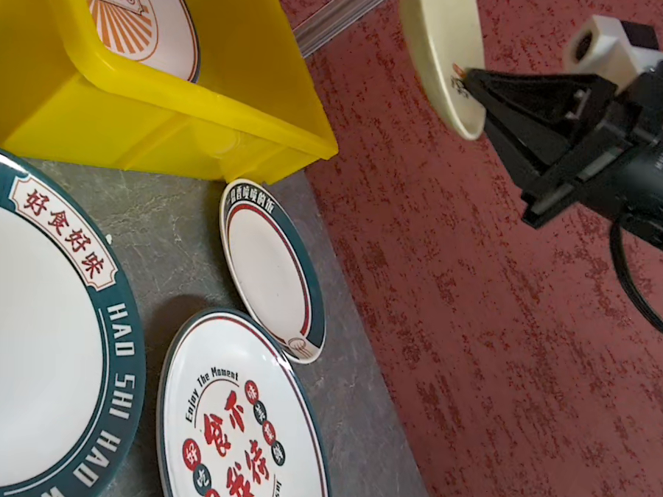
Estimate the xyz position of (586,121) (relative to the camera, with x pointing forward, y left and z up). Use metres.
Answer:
(0.347, -0.142, 0.069)

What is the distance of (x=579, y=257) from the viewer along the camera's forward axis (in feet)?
2.389

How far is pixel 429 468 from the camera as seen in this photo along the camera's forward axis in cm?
78.1

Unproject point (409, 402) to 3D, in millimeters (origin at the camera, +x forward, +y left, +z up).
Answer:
(790, -107, -217)

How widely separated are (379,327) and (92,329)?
584mm

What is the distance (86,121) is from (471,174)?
23.59 inches

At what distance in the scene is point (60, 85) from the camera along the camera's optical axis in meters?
0.224

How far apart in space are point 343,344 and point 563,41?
454mm

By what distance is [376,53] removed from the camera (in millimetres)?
810

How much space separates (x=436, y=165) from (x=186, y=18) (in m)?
0.464

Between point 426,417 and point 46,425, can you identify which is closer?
point 46,425

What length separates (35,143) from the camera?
0.260 metres

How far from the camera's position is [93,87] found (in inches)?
9.19

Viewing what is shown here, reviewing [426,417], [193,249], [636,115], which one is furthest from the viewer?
[426,417]

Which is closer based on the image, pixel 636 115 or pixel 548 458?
pixel 636 115

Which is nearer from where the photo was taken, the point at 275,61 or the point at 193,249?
the point at 193,249

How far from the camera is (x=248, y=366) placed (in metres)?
0.402

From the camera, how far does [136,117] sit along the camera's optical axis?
280mm

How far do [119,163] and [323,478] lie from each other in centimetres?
29.0

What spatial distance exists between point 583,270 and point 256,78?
468 mm

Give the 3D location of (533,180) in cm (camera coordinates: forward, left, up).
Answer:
(37.3, -12.4, 4.0)

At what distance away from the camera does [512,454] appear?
74.8cm

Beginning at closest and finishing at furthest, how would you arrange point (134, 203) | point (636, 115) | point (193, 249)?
point (636, 115), point (134, 203), point (193, 249)
